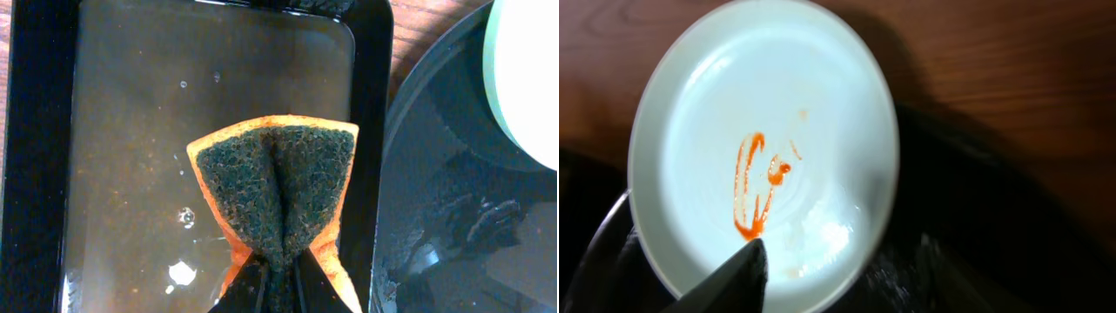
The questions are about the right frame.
Please check if the fingers are aligned to the plate @ column 759, row 130 within 30 mm.
No.
Does reaching the tray @ column 995, row 209 mean moving the hand left or right?
right
